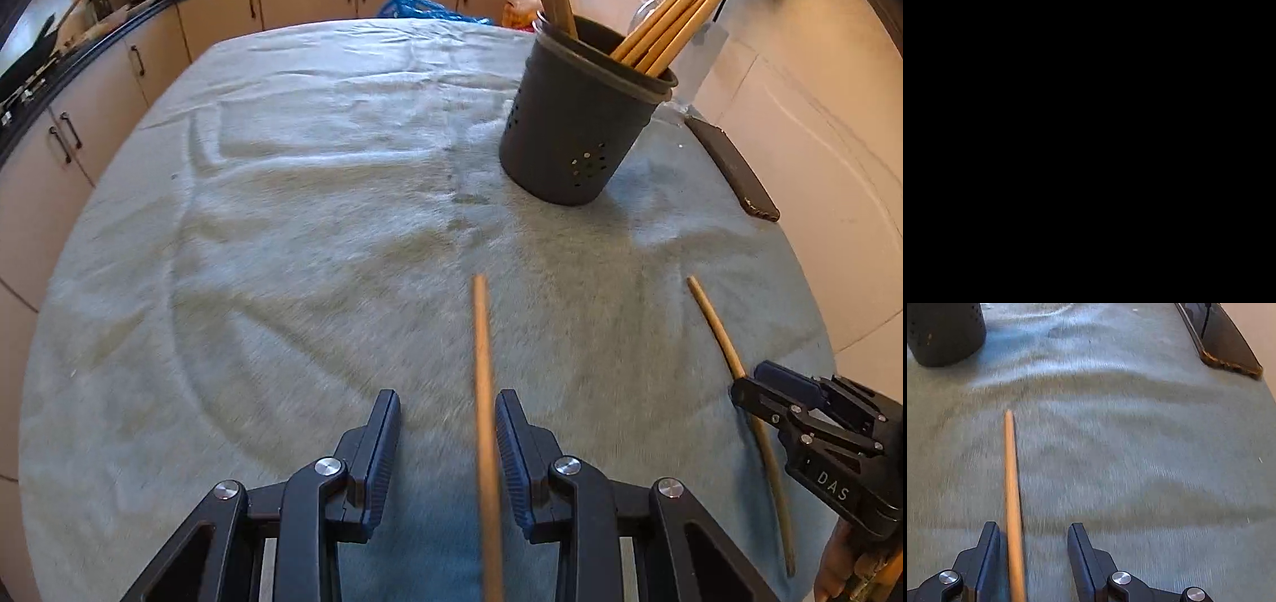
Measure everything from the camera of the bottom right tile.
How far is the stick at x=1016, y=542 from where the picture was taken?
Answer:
117 mm
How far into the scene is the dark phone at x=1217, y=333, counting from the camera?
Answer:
243 mm
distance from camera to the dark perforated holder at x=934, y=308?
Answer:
135 mm
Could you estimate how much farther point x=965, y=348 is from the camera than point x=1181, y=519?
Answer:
45 mm
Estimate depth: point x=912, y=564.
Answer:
103 mm
